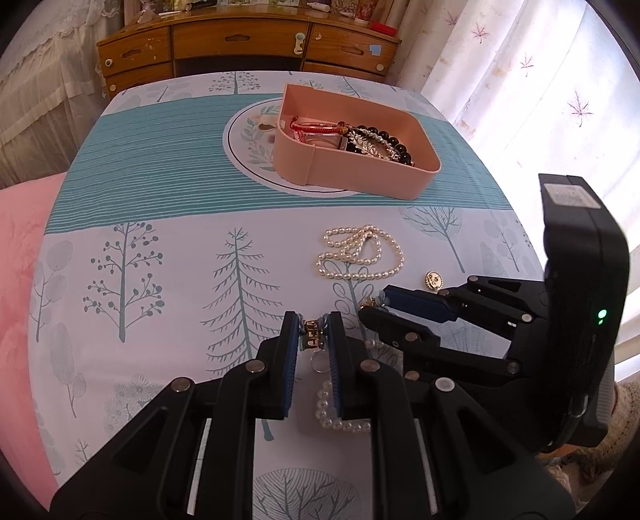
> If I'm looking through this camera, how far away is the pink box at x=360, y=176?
Close to 0.227 m.
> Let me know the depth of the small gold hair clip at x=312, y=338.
About 0.133 m from the camera.
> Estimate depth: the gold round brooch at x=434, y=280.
Somewhere near 0.208 m.
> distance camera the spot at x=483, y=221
It's roughly 0.277 m from the lens.
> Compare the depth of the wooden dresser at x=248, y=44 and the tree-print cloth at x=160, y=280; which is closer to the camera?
The tree-print cloth, it seems.
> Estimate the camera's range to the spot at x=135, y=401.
The depth is 0.117 m.
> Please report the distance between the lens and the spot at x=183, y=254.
Its depth is about 0.179 m.
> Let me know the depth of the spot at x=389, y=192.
The depth is 0.246 m.
